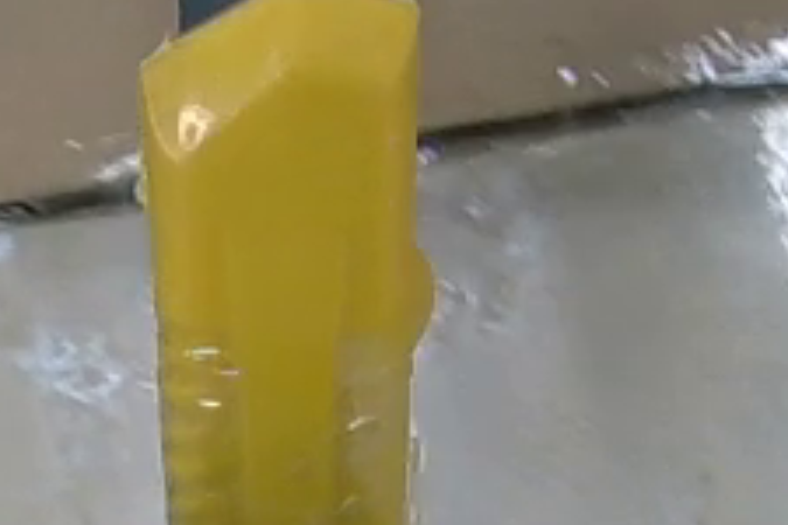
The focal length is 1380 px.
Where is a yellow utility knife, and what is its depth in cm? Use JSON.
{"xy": [285, 411], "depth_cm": 12.3}
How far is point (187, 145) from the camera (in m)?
0.11
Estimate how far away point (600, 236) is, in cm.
26.2
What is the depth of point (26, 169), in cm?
25.1
